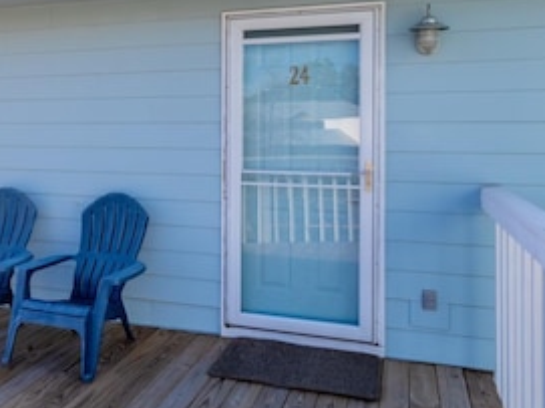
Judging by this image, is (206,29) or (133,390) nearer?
(133,390)

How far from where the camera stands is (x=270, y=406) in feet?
9.28

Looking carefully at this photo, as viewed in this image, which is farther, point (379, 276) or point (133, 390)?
point (379, 276)

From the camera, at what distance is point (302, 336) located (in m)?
3.60

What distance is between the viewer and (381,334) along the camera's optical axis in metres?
3.51

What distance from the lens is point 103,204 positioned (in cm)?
357

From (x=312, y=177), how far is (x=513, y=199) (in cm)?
117

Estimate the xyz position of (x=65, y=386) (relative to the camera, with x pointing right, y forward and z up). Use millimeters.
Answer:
(-1043, 2848, -912)

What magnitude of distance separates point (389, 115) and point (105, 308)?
6.17 feet

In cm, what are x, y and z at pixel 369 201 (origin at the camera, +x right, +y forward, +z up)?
(52, 343, 2)

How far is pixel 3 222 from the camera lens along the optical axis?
367 centimetres

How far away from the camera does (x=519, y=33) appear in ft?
10.5

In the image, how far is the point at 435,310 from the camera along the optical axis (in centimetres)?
346

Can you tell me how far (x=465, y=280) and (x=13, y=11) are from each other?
3.34 meters

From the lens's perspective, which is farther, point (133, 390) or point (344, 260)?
point (344, 260)

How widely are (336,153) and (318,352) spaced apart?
1145 mm

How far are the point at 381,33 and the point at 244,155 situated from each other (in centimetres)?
106

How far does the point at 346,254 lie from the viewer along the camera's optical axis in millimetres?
3548

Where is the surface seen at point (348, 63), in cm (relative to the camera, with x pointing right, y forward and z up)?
(43, 340, 82)

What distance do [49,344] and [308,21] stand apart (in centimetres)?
248

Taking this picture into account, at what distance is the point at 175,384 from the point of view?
9.77 ft
